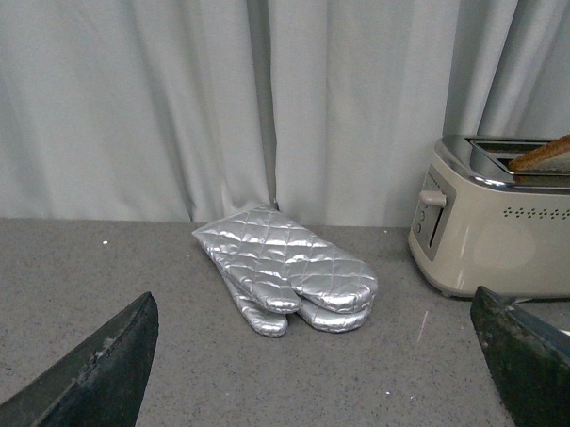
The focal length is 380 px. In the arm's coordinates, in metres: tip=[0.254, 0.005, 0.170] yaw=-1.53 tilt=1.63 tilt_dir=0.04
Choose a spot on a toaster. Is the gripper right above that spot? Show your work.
Toaster: pixel (496, 228)
Going straight down, the gripper lands: below the image
Error right in the image ≈ 0.260 m
Error up in the image ≈ 0.317 m
Image right, in the arm's axes = (cos(yaw), sin(yaw)) = (cos(-1.53), sin(-1.53)) = (0.041, -0.999)
Image up, in the arm's axes = (-sin(yaw), cos(yaw)) = (0.999, 0.041)
Move = error right · image right + error up · image up = 0.260 · (0.041, -0.999) + 0.317 · (0.999, 0.041) = (0.327, -0.247) m
New position = tip + move = (0.254, 0.005) + (0.327, -0.247) = (0.581, -0.242) m
Distance to move = √(0.327² + (-0.247)²) = 0.410 m
Lined up (within 0.02 m)? 0.410 ≥ 0.02, so no
